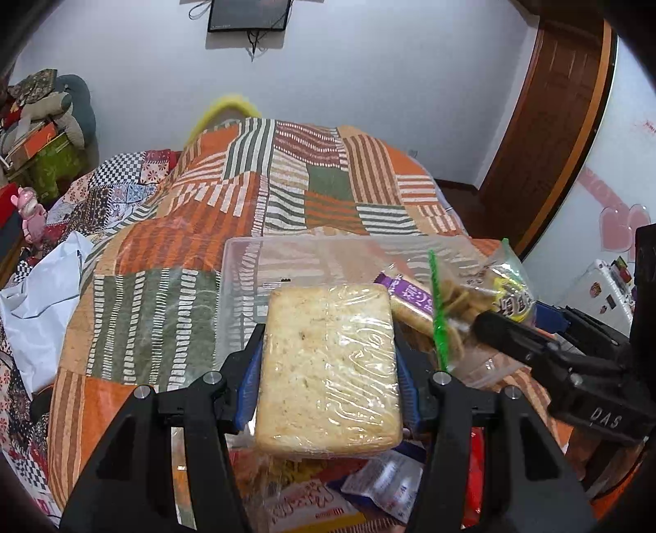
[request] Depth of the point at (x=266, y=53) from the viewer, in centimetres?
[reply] Looks like 95.7 cm.
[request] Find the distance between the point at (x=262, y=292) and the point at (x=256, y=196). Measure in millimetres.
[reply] Best guess: 228 mm.
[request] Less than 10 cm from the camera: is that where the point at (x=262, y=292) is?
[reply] no
